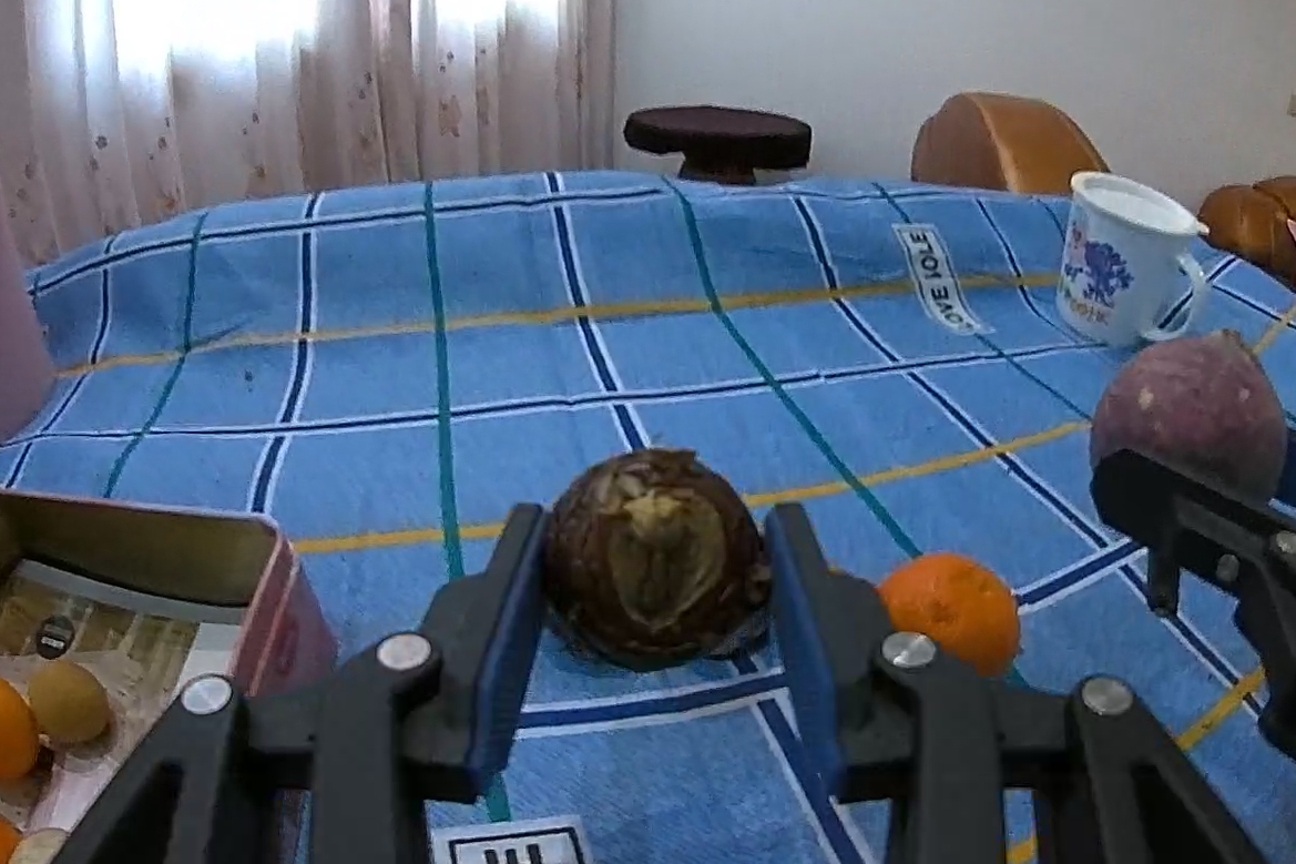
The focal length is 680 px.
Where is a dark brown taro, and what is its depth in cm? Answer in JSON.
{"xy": [657, 567], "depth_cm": 10.2}
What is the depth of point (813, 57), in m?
2.278
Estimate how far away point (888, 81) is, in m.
2.233
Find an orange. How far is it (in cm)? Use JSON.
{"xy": [955, 608], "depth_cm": 15.9}
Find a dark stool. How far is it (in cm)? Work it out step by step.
Position in the image: (716, 135)
Opposite edges: (623, 135), (810, 153)
Size in the image = √((810 − 623)² + (153 − 135)²) = 188 px
Real size ≈ 58.5 cm
Distance = focal length × real size ÷ size in the image = 680 × 58.5 ÷ 188 = 211.6 cm
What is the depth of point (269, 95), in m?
1.051
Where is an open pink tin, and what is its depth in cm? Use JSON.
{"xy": [122, 549], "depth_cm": 16.3}
